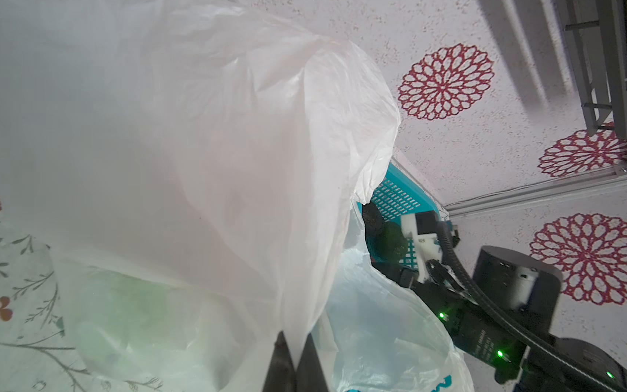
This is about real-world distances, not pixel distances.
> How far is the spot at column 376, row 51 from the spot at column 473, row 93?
About 22.7 cm apart.
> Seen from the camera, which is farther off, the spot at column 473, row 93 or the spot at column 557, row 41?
the spot at column 473, row 93
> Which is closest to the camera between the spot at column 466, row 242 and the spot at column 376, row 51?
The closer one is the spot at column 376, row 51.
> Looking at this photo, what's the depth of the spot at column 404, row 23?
It's 44.0 cm away.
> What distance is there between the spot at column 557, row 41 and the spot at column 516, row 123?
Around 17.0 cm.
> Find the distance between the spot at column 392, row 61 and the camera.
49.8 cm from the camera.
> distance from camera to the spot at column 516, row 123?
58.6 cm.
